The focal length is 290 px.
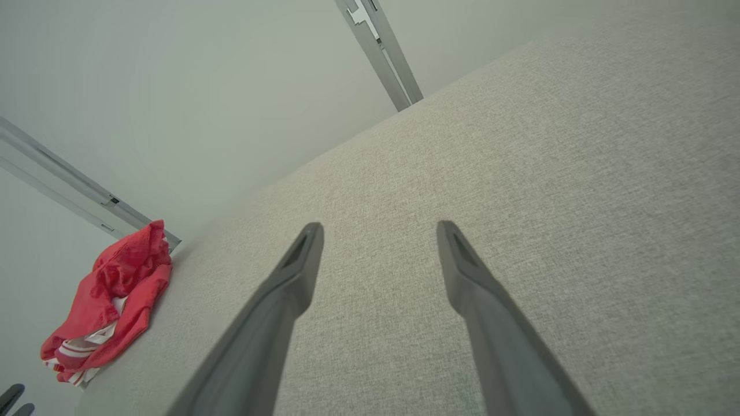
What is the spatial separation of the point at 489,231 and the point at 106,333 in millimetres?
545

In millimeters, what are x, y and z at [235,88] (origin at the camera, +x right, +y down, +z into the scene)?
(-349, -308, 729)

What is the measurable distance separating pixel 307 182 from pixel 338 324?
0.26 metres

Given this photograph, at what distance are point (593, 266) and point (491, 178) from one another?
10.2 cm

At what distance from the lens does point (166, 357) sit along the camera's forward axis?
339 millimetres

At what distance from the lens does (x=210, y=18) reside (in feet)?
2.06

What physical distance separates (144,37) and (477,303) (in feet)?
3.01

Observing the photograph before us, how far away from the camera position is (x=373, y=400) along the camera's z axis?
0.18m

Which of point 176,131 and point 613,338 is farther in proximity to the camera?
point 176,131

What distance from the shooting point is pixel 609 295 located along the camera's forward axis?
0.494 feet

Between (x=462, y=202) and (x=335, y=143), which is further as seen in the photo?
(x=335, y=143)

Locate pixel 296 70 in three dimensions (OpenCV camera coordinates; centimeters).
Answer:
(-18.2, -33.8, 69.9)

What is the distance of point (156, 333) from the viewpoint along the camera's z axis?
1.282ft

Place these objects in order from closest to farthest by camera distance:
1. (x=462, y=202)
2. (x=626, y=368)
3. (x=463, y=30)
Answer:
(x=626, y=368) < (x=462, y=202) < (x=463, y=30)

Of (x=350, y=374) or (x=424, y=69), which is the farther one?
(x=424, y=69)

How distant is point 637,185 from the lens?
0.18m

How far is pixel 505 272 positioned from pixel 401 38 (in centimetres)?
63.6

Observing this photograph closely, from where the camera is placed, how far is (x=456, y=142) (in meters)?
0.30

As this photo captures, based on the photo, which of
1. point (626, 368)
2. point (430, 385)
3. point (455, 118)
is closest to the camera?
point (626, 368)

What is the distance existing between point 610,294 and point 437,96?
0.34 m

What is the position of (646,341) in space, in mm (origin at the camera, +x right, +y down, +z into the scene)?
(135, 66, 132)

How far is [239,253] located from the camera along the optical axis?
40.3cm

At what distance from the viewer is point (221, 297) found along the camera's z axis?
35.3 cm
